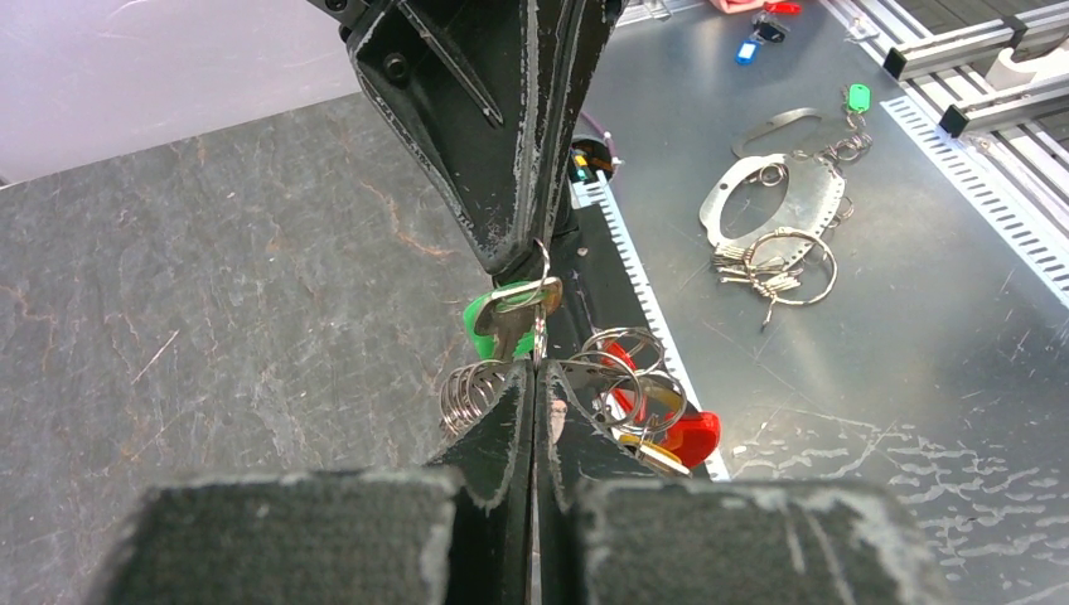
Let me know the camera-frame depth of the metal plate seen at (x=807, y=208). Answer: Maybe 55.4 centimeters.
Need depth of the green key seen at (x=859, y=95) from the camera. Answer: Roughly 63.9 centimeters.
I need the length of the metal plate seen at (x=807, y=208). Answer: 14.5 centimeters end to end.
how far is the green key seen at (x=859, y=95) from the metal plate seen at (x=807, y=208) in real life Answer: It comes to 20.0 centimeters.
